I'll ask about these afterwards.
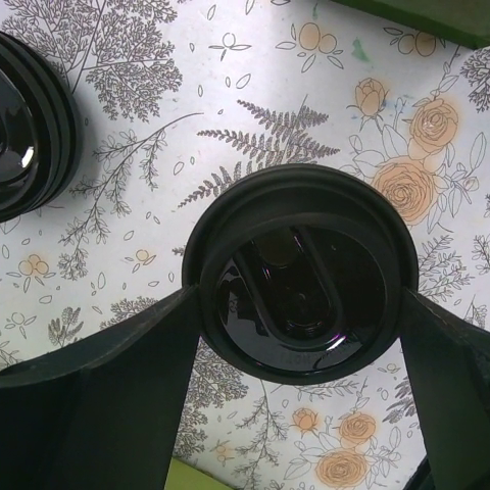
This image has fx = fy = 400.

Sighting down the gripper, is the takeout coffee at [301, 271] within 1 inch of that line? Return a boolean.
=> True
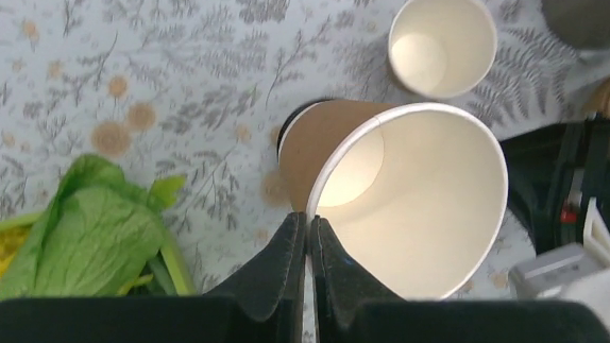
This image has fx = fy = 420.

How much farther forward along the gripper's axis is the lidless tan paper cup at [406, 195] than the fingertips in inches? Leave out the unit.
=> 1.7
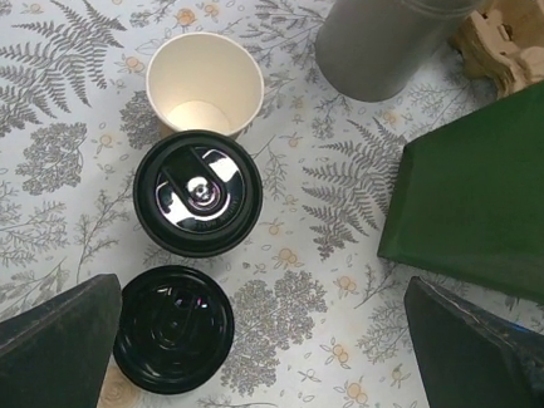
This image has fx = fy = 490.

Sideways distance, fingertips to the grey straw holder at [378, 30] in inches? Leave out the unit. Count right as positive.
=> +3.6
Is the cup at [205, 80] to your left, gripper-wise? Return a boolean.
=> True
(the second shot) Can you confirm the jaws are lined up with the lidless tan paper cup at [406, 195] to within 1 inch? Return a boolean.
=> False
